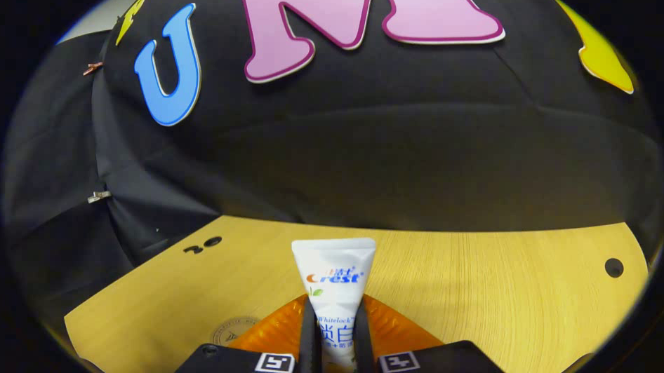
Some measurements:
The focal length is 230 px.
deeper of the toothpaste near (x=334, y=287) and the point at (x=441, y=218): The point at (x=441, y=218).
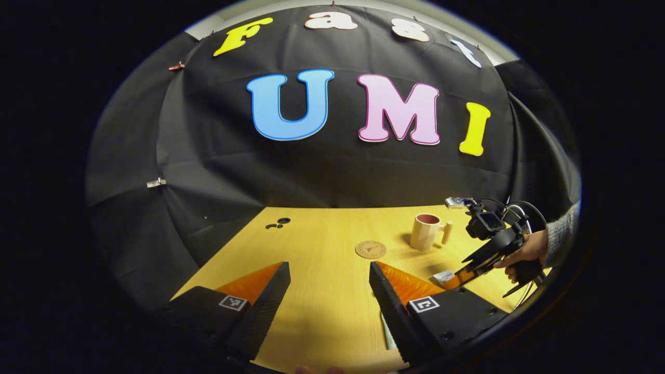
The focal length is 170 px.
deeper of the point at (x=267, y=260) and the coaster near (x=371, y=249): The coaster near (x=371, y=249).
